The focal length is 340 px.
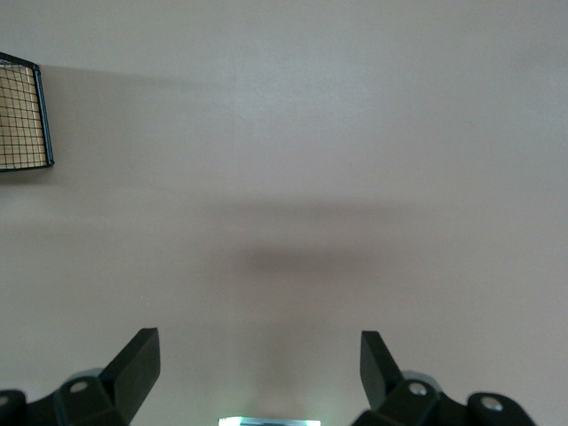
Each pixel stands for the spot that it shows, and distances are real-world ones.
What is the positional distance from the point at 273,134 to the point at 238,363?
412mm

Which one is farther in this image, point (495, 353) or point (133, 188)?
point (495, 353)

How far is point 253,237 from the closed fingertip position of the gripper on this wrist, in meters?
0.413

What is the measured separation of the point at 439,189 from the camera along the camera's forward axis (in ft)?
1.814

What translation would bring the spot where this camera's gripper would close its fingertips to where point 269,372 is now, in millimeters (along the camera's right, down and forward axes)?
(-20, 229, 462)

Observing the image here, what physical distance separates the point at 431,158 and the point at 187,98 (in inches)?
15.52

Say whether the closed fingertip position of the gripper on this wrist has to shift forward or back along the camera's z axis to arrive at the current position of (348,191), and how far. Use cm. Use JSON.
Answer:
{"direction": "forward", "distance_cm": 39.2}

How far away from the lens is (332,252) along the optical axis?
0.577 meters

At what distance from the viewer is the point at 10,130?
0.498 metres

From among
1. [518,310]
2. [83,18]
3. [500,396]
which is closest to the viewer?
[500,396]

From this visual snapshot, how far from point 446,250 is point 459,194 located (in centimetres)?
9.6

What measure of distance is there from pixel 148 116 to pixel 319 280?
386mm

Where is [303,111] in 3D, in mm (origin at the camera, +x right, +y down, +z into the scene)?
(27, -159, 531)

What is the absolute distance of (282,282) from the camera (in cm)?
59.0

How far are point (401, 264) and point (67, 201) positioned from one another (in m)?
0.569

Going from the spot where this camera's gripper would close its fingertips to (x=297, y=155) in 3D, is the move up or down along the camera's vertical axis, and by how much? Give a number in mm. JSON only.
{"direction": "up", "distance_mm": 153}

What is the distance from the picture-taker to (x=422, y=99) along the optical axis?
52.5 centimetres

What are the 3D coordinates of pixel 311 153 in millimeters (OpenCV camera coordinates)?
(39, -96, 545)

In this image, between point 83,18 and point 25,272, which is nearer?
point 83,18

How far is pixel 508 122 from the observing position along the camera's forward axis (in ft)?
1.737

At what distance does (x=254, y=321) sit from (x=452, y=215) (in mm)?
382

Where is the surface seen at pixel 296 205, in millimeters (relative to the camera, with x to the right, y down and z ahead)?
(17, -15, 562)

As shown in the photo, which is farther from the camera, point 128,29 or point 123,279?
point 123,279

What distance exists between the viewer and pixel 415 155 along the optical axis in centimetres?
54.2

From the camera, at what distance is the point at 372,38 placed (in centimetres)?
50.8

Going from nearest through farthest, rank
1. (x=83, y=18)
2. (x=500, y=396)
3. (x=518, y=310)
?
(x=500, y=396) < (x=83, y=18) < (x=518, y=310)

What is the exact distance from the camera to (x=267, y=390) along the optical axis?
0.635m
